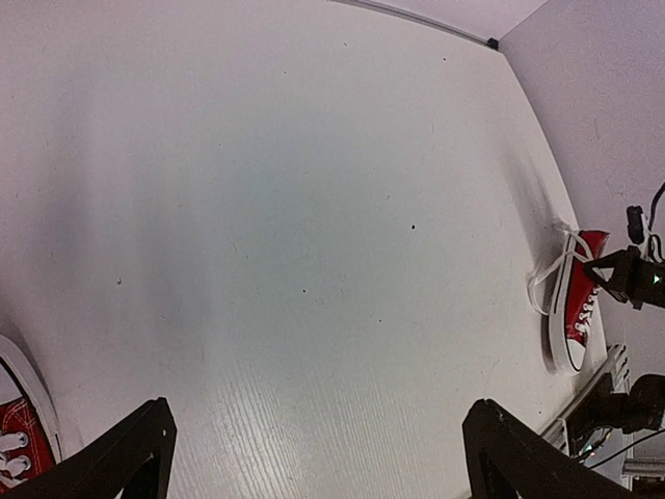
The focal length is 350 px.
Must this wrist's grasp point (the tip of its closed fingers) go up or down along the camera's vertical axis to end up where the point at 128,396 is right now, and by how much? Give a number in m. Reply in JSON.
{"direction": "down", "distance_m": 0.064}

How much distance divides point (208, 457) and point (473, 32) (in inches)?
34.92

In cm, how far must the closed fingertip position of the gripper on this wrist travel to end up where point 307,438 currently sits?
21.3

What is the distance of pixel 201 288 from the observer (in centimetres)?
27.1

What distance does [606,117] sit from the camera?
52.2 cm

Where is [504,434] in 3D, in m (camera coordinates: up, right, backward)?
(-0.049, 0.046, -0.073)

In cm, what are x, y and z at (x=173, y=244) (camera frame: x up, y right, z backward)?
(-0.1, -12.3, -27.1)

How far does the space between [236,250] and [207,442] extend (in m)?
0.161

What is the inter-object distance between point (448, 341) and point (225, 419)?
0.245 m

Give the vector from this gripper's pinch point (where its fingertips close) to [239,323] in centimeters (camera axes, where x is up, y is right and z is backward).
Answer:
(-1.4, -6.9, -18.4)

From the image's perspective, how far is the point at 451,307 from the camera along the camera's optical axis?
14.89 inches

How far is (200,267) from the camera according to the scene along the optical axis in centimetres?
27.6

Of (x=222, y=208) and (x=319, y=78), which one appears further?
(x=319, y=78)

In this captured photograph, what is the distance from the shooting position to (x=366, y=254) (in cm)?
34.8

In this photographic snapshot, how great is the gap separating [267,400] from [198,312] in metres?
0.091

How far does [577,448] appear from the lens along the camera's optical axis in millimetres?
404

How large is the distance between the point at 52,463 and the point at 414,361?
1.084 feet

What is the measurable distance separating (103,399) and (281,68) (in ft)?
1.225

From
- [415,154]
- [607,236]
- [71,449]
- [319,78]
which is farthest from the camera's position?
[607,236]

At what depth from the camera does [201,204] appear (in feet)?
0.951

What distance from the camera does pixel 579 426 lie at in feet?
1.361

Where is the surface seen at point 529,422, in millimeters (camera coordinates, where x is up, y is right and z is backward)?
(-249, 286, -392)

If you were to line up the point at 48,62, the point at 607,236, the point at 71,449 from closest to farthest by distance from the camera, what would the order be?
the point at 71,449 < the point at 48,62 < the point at 607,236

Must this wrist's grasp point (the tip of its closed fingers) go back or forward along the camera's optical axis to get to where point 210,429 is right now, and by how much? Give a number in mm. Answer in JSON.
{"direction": "forward", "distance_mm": 148}

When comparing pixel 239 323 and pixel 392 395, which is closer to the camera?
pixel 239 323

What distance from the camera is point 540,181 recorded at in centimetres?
55.5

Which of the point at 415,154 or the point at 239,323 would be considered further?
the point at 415,154
